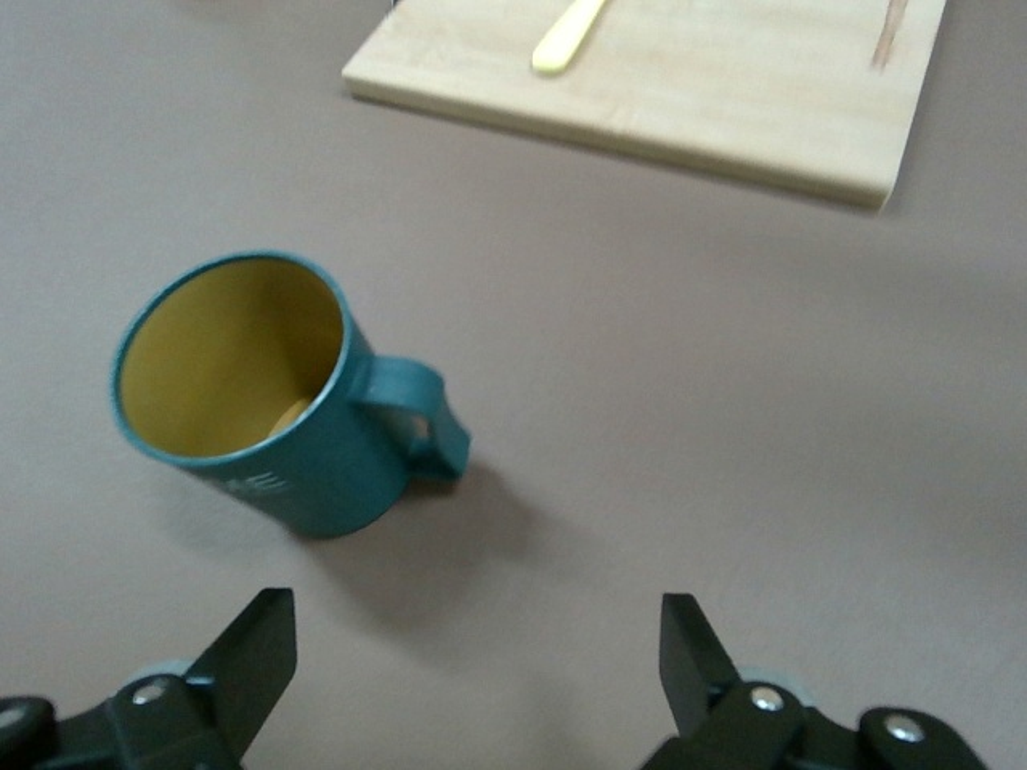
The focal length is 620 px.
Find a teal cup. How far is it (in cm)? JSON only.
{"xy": [251, 384], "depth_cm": 26.3}
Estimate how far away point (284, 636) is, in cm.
14.6
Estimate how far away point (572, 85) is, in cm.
36.0
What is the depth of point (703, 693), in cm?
11.5
